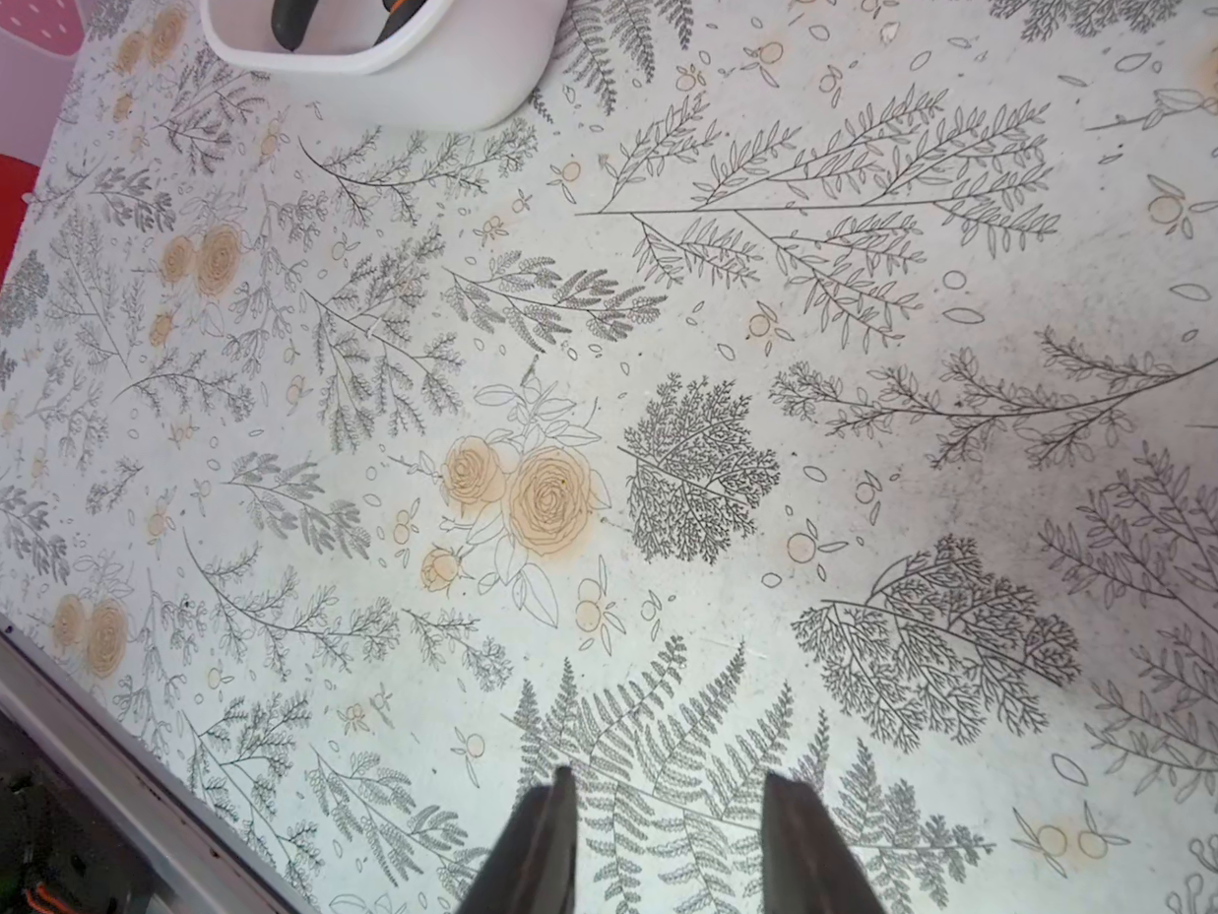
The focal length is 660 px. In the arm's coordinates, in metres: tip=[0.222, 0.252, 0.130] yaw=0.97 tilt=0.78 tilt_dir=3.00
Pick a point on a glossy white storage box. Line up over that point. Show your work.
Glossy white storage box: at (453, 74)
Where the gripper would land: (820, 714)
Gap right in the image ≈ -0.121 m
Gap up in the image ≈ 0.214 m
Image right, in the arm's axes = (cos(yaw), sin(yaw)) = (cos(0.97), sin(0.97)) = (0.565, 0.825)
Image up, in the arm's axes = (-sin(yaw), cos(yaw)) = (-0.825, 0.565)
Move = gap right * image right + gap up * image up = -0.121 * (0.565, 0.825) + 0.214 * (-0.825, 0.565) = (-0.245, 0.021) m
New position = tip + move = (0.222, 0.252) + (-0.245, 0.021) = (-0.023, 0.273) m
Length of the move = sqrt((-0.245)^2 + 0.021^2) = 0.246 m
Lined up already (within 0.02 m)? 0.246 >= 0.02, so no
